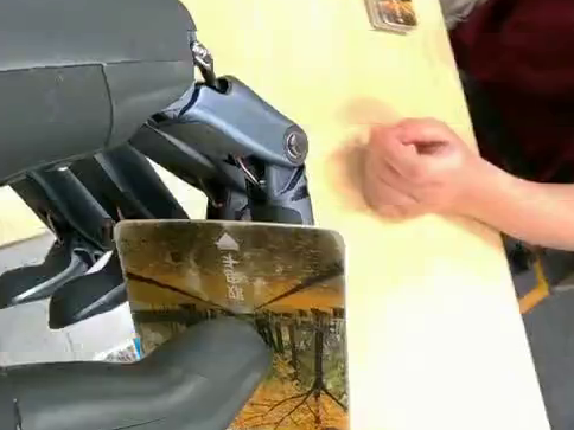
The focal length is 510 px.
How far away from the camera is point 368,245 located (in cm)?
41.9

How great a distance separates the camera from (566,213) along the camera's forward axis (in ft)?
1.587

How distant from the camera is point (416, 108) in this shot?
0.515m

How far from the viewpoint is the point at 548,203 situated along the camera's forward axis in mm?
475

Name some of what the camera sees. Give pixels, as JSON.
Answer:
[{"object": "card", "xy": [301, 363]}]
